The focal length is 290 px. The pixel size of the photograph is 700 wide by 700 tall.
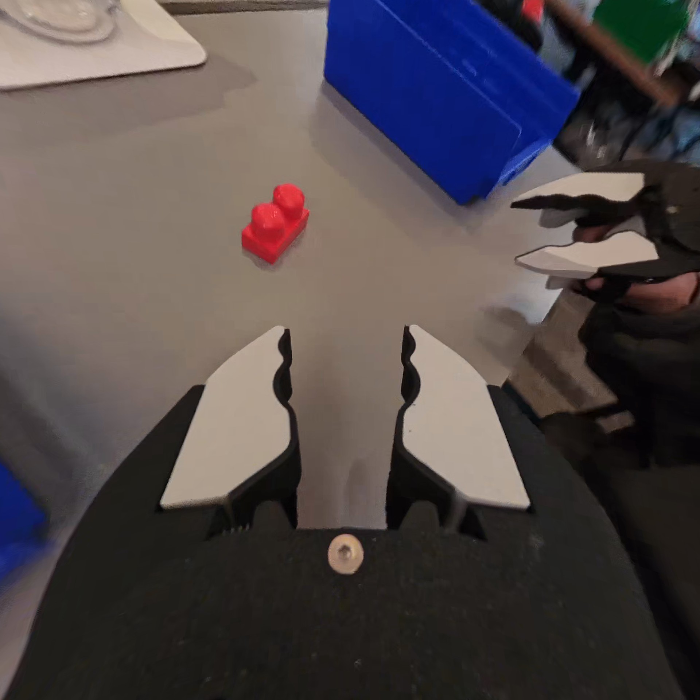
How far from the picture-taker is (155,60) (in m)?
0.313

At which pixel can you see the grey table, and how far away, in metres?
[132,227], 0.236 metres

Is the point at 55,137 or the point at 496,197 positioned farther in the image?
the point at 496,197

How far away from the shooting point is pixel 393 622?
42mm

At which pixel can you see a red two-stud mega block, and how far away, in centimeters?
(274, 224), 23.4 centimeters

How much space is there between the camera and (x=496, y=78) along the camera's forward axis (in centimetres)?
43.0

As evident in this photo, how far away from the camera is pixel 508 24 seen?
1502mm

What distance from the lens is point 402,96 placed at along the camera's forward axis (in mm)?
348

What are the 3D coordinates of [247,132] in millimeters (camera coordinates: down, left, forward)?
(-236, 112, 318)

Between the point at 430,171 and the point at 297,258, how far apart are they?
0.790 ft

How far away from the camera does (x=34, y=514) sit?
14.7 cm

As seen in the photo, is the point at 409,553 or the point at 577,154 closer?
the point at 409,553

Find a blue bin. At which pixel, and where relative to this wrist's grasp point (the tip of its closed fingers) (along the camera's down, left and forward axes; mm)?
(435, 94), offset (-270, -95, 179)

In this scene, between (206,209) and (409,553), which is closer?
(409,553)

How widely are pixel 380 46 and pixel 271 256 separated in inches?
11.44

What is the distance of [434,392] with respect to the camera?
0.089 metres

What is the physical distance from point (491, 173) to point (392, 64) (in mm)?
168

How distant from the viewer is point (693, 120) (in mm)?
3356

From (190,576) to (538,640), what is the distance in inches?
2.02

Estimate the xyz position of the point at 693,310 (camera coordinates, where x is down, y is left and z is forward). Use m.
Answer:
(-0.036, -0.313, 0.268)
